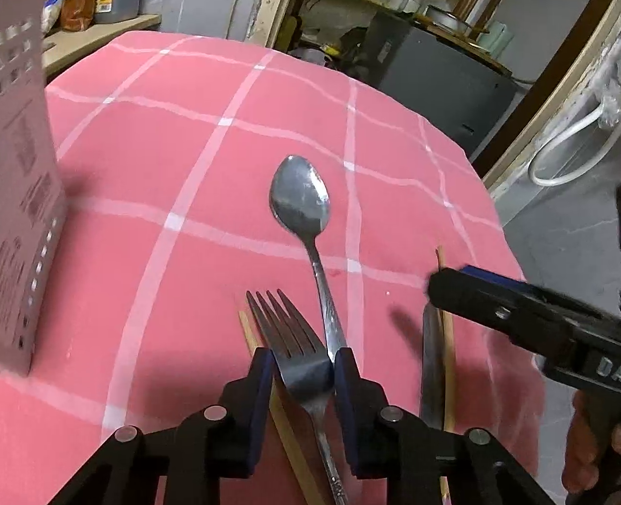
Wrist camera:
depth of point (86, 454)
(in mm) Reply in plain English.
From where the picture was taken, point (86, 454) is about 72 millimetres away.
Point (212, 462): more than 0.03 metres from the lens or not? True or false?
True.
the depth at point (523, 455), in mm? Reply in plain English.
The z-distance from the camera to point (523, 455) is 131 millimetres.
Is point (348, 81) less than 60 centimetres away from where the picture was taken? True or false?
True.
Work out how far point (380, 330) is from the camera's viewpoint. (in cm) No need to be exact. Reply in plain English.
Point (380, 330) has a depth from the camera of 16 centimetres.
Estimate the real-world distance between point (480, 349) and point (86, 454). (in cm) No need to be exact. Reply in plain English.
Measured in 3D, the distance from point (480, 349) to point (86, 454) is 23 centimetres.
